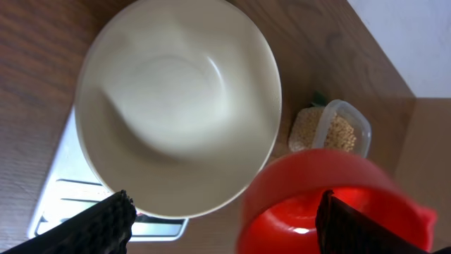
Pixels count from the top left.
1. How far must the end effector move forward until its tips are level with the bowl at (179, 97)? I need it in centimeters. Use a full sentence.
The gripper's remaining advance to be level with the bowl at (179, 97) is 14.5 cm.
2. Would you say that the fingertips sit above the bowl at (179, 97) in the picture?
Nope.
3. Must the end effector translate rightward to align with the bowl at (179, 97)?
Nope
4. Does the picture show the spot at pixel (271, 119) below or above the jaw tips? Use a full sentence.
The spot at pixel (271, 119) appears above the jaw tips in the picture.
